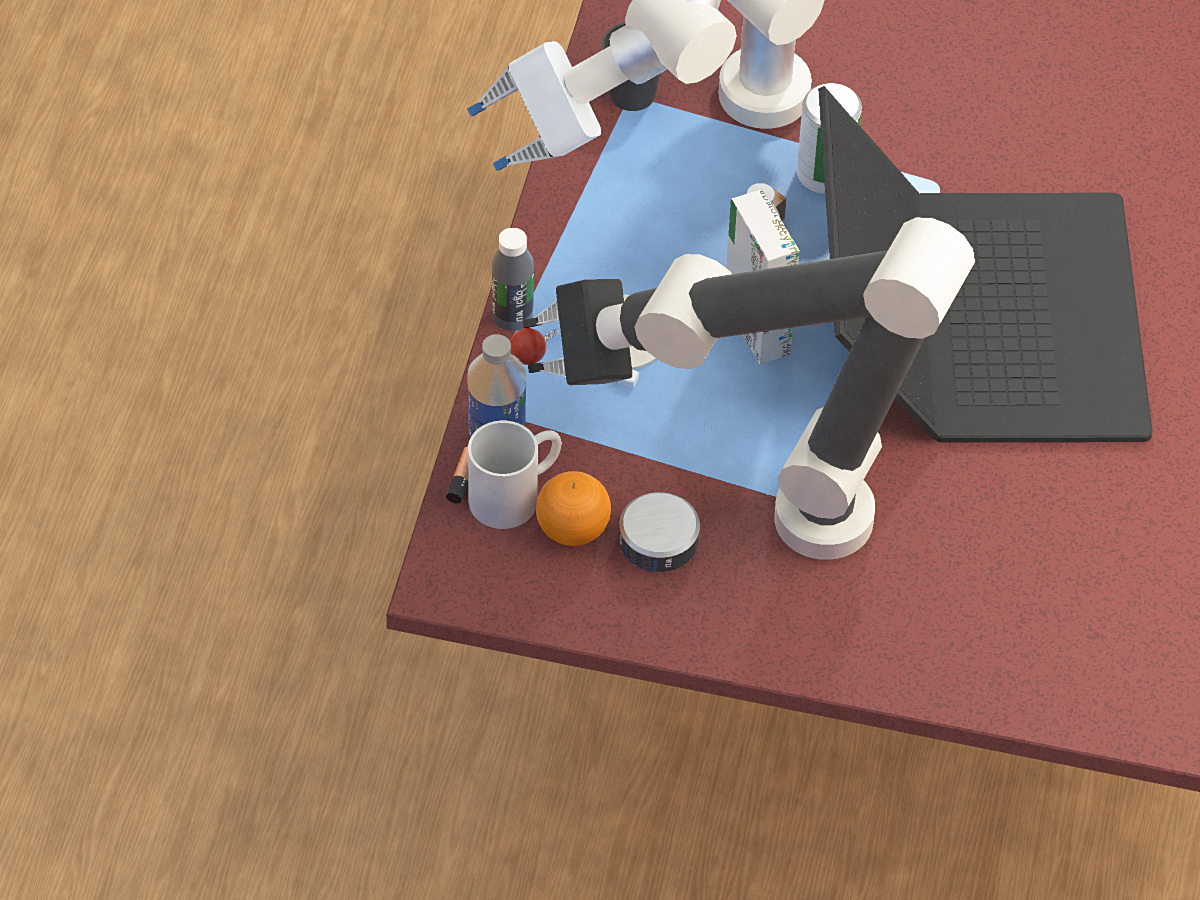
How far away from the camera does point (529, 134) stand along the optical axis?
5.385m

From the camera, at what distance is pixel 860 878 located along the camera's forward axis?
4689 millimetres

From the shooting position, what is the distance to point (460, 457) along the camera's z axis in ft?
14.015

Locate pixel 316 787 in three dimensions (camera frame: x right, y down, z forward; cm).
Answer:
(-33.8, 40.3, 475.2)

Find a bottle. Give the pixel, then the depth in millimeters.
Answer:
(496, 385), 4193 millimeters

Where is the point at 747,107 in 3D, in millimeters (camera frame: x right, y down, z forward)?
(169, -392, 4557)

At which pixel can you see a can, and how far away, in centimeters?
(659, 532), 418.9 centimeters

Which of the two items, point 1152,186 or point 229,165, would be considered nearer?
point 1152,186

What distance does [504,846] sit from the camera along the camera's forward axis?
15.443 ft

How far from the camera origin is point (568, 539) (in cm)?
418.2

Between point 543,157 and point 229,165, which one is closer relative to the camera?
point 543,157

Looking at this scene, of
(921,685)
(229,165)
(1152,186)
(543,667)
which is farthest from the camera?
(229,165)

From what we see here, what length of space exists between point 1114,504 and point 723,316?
53.5 centimetres

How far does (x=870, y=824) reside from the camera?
4.734m

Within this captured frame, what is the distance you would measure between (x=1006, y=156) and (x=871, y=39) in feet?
0.763

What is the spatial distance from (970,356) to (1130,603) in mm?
354

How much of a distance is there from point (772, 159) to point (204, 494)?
918 mm

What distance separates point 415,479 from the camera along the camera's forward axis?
198.06 inches

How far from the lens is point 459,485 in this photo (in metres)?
4.242
